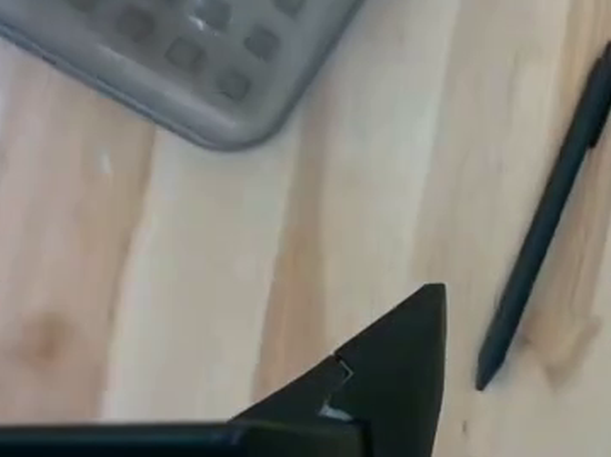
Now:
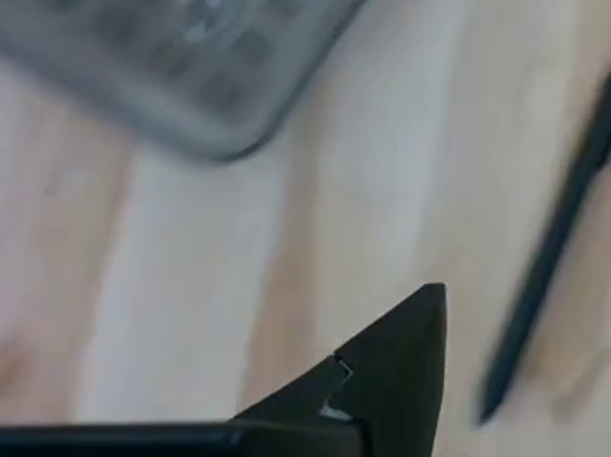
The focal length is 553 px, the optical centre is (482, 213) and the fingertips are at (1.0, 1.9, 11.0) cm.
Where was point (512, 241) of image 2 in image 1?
[507, 222]
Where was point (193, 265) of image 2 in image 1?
[212, 246]
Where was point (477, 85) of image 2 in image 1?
[471, 75]
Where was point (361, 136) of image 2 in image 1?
[365, 124]
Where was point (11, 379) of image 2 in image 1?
[51, 348]
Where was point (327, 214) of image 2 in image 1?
[335, 197]
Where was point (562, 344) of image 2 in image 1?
[554, 315]
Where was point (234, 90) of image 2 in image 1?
[245, 83]
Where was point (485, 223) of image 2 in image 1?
[482, 205]
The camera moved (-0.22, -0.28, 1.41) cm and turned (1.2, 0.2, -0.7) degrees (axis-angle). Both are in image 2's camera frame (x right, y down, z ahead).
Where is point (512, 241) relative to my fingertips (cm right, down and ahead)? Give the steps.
Match in image 1: (507, 222)
Lens distortion: small
With the camera's turn undone = (507, 222) rotated by (-1.2, -0.2, 0.7) degrees = (505, 234)
Disparity in x = 505 - 512 = -7 px, too small to triangulate
Depth by eye ~ 20.2 cm
Right of the camera = (x - centre x) * depth / focal length = (512 - 482) * 20.2 / 553 = 1.1 cm
Down from the camera = (y - centre y) * depth / focal length = (241 - 213) * 20.2 / 553 = 1.0 cm
From the fingertips = (right, down, depth) - fingertips = (1.1, 1.0, 20.2) - (1.0, 1.9, 11.0) = (0.1, -0.9, 9.2) cm
Between the fingers? no
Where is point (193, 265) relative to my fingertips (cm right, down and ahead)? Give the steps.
Match in image 1: (212, 246)
Lens distortion: small
With the camera's turn undone = (212, 246) rotated by (-1.2, -0.2, 0.7) degrees = (209, 254)
Disparity in x = 209 - 193 = 16 px
Pixels from centre = 209 - 482 = -273 px
Depth = (focal length * move right - pixels from centre * move ahead) / disparity = (553 * (-0.22) - (-273) * 1.41) / 16 = (-121.66 - (-384.93)) / 16 = 263.27 / 16 = 16.5 cm
Right of the camera = (x - centre x) * depth / focal length = (193 - 482) * 16.5 / 553 = -8.6 cm
Down from the camera = (y - centre y) * depth / focal length = (265 - 213) * 16.5 / 553 = 1.6 cm
From the fingertips = (right, down, depth) - fingertips = (-8.6, 1.6, 16.5) - (1.0, 1.9, 11.0) = (-9.6, -0.3, 5.5) cm
Between the fingers? no
